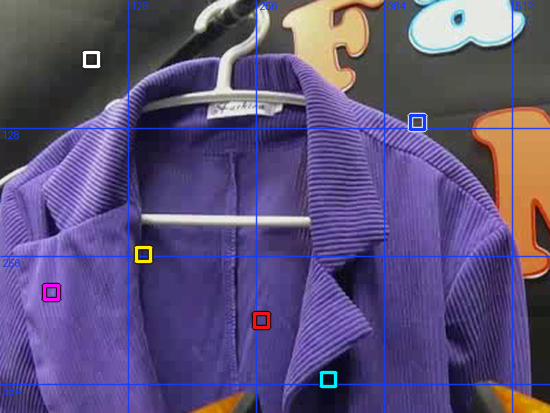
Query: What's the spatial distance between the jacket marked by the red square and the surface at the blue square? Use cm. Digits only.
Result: 53.3
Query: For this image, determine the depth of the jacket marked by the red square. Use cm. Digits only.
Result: 29.9
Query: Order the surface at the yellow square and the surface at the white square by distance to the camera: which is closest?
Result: surface at the yellow square
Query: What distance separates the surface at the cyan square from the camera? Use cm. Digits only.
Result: 25.8
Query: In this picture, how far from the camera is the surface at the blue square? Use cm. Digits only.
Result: 69.9
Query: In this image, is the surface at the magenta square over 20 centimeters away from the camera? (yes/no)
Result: Yes.
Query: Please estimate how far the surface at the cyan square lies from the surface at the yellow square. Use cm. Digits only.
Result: 16.0
